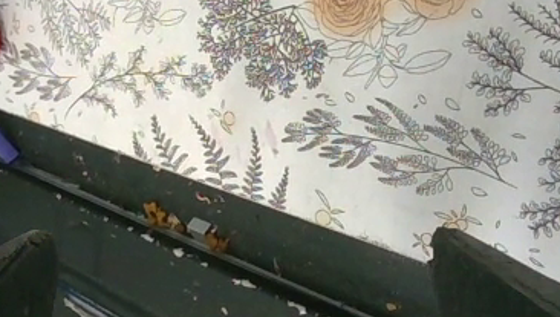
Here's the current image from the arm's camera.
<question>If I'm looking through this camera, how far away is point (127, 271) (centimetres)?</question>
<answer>about 40.1 cm</answer>
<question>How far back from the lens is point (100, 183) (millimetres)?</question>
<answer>about 438 mm</answer>
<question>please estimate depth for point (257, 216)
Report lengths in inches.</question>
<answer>about 13.8 in</answer>
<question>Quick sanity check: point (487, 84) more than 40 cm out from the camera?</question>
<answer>no</answer>
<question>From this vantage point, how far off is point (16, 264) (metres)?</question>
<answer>about 0.122 m</answer>
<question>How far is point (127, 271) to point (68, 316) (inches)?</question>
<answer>about 2.7 in</answer>
